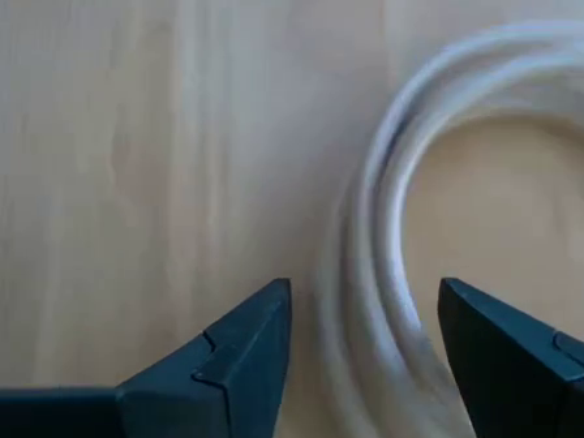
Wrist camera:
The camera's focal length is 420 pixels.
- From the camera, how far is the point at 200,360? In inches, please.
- 2.6in
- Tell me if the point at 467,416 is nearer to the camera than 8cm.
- no
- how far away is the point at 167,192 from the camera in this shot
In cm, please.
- 11.6cm
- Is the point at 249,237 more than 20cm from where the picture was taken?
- no
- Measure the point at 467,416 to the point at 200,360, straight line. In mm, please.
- 74mm
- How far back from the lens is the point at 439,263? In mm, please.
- 120mm
